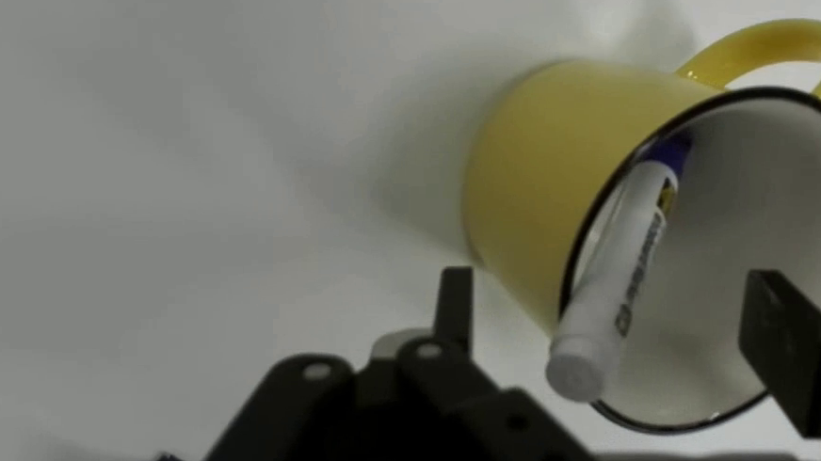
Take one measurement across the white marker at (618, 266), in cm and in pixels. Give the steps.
Physical span: about 1.3 cm
Edge pixels: (592, 258), (645, 275)
Span in pixels = sqrt((645 - 592)^2 + (275 - 258)^2) = 56 px
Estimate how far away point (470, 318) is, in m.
0.14
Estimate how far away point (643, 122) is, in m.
0.16
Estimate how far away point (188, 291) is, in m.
0.21
